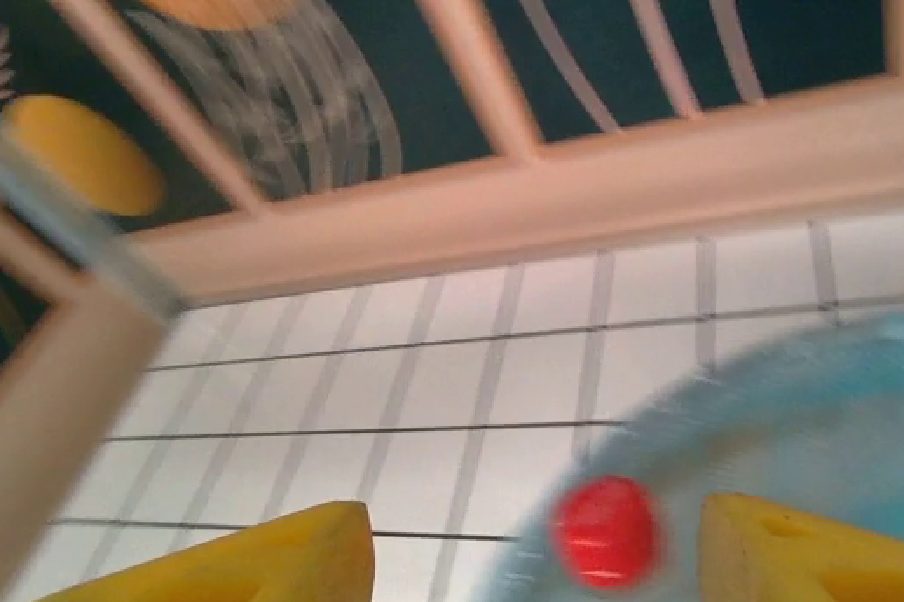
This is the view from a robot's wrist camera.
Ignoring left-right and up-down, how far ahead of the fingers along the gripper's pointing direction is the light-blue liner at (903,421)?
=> Moving straight along its axis, the tool tip reaches the level of the light-blue liner at (903,421) after 0.111 metres.
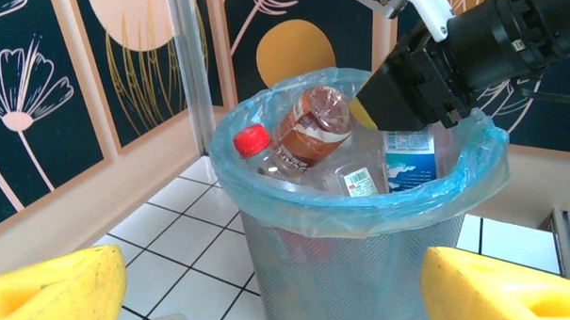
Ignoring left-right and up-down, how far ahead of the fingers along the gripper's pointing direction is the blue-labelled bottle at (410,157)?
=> Moving straight along its axis, the tool tip reaches the level of the blue-labelled bottle at (410,157) after 0.195 metres.
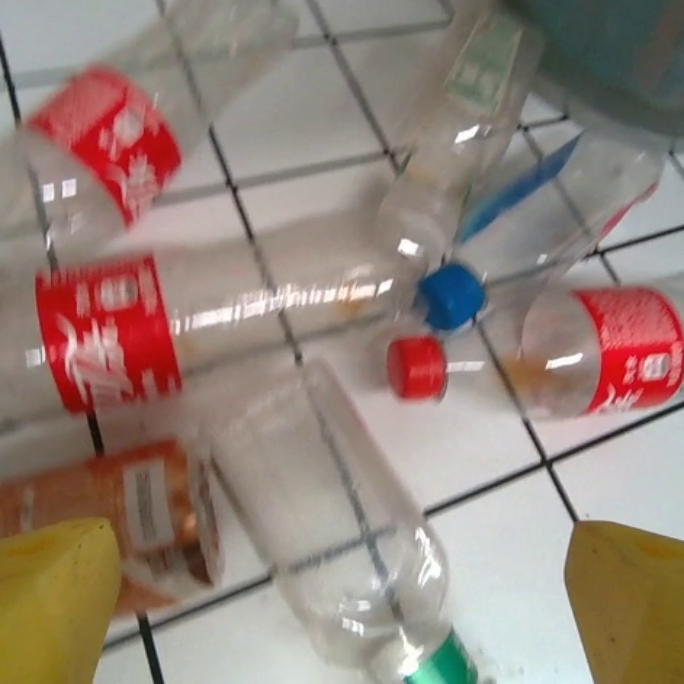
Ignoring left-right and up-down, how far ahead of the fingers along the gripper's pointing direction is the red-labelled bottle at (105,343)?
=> Moving straight along its axis, the tool tip reaches the level of the red-labelled bottle at (105,343) after 0.122 metres.
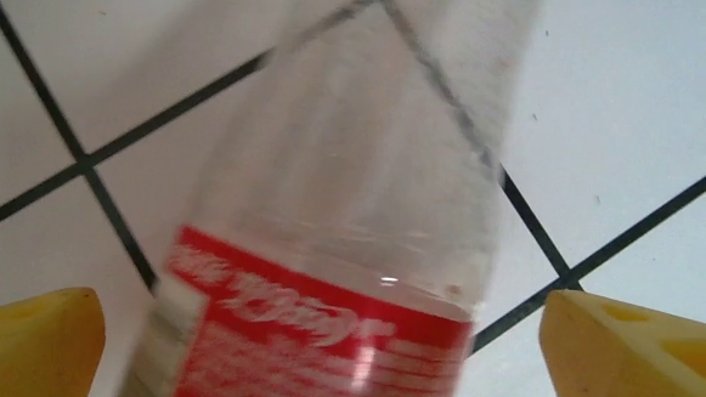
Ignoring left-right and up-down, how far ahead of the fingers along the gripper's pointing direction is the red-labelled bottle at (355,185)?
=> Moving straight along its axis, the tool tip reaches the level of the red-labelled bottle at (355,185) after 0.048 metres.
